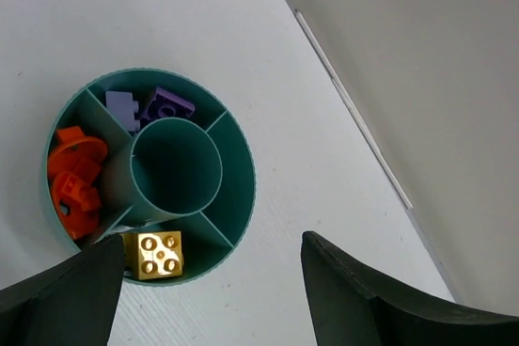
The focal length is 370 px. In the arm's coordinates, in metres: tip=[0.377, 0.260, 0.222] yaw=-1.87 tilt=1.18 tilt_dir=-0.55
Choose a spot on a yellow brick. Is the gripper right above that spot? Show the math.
Yellow brick: pixel (155, 254)
Spot straight below the gripper: (100, 263)
Gap right in the picture ≈ 0.018 m
Gap up in the picture ≈ 0.002 m
Picture right, in the arm's axes = (cos(yaw), sin(yaw)) = (cos(-1.87), sin(-1.87)) = (-0.295, -0.956)
Picture up, in the arm's axes = (-sin(yaw), cos(yaw)) = (0.956, -0.295)
Move = gap right * picture right + gap up * picture up = 0.018 * (-0.295, -0.956) + 0.002 * (0.956, -0.295) = (-0.003, -0.018) m
Target = tip + move = (0.377, 0.260) + (-0.003, -0.018) = (0.374, 0.242) m
Length of the move = sqrt((-0.003)^2 + (-0.018)^2) = 0.018 m
Lined up (within 0.02 m)? 0.018 < 0.02, so yes
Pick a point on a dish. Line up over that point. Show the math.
Dish: pixel (252, 187)
Spot straight below the gripper: (100, 263)
Gap right in the picture ≈ 0.090 m
Gap up in the picture ≈ 0.055 m
Picture right, in the arm's axes = (cos(yaw), sin(yaw)) = (cos(-1.87), sin(-1.87)) = (-0.295, -0.956)
Picture up, in the arm's axes = (-sin(yaw), cos(yaw)) = (0.956, -0.295)
Move = gap right * picture right + gap up * picture up = 0.090 * (-0.295, -0.956) + 0.055 * (0.956, -0.295) = (0.026, -0.102) m
Target = tip + move = (0.377, 0.260) + (0.026, -0.102) = (0.403, 0.158) m
Length of the move = sqrt(0.026^2 + (-0.102)^2) = 0.105 m
Lined up before moving (within 0.02 m)? 0.105 >= 0.02, so no
